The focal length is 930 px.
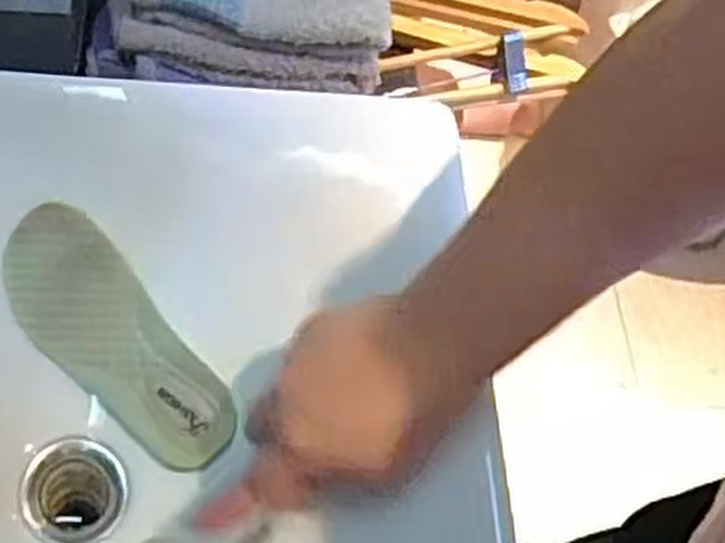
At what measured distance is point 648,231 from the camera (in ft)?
1.398

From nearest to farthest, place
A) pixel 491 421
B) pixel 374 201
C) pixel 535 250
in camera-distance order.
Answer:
1. pixel 535 250
2. pixel 491 421
3. pixel 374 201

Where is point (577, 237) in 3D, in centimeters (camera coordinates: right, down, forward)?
(9.2, -1.6, 43.0)

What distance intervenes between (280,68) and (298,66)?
0.47 inches

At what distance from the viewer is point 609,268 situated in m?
0.438

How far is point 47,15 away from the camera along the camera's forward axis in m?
0.568

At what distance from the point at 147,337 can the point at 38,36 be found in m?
0.209

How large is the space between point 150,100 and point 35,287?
0.136 m

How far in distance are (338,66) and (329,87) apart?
22 mm

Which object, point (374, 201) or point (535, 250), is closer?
point (535, 250)

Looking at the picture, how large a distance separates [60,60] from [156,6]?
75 mm

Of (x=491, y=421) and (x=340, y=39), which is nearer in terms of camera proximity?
(x=491, y=421)

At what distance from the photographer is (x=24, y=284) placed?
54.9 centimetres

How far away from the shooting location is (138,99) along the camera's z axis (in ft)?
1.835

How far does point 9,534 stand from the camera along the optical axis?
51.4cm

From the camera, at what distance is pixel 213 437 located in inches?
21.56

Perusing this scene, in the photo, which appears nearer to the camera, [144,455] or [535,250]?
[535,250]

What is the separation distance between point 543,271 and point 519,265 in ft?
0.034

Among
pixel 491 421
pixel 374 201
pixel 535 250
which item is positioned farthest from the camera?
pixel 374 201

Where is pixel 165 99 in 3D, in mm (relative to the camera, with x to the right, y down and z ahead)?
(-122, -107, 562)

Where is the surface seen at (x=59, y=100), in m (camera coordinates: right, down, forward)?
(-0.187, -0.105, 0.549)

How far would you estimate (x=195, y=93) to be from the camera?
1.848ft

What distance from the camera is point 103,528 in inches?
21.05
